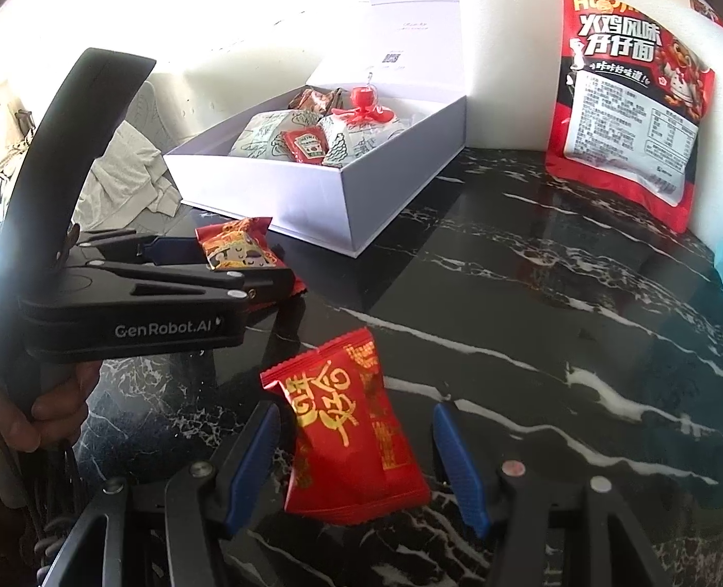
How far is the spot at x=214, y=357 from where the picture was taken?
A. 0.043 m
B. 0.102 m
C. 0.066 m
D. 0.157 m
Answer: D
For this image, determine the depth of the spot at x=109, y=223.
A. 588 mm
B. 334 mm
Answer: A
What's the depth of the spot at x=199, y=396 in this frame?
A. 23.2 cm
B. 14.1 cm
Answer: B
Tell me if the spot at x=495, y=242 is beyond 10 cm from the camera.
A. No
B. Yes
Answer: B
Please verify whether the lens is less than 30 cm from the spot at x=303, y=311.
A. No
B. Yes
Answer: B
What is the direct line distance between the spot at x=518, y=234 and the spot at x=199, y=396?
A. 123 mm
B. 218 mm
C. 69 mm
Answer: B
